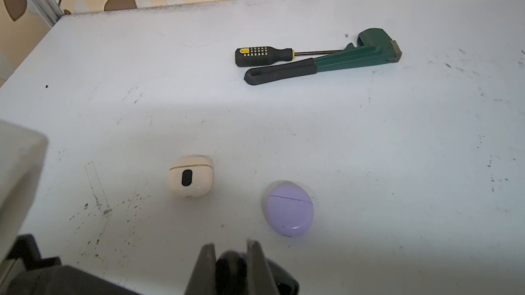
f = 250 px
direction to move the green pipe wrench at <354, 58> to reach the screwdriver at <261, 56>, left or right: left
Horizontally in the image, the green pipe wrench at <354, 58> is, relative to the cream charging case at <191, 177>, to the right.
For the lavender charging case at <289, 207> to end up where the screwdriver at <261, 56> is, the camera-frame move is 0 inches to the left, 7 inches up and 5 inches forward.
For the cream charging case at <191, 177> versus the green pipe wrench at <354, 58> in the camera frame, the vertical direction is down.
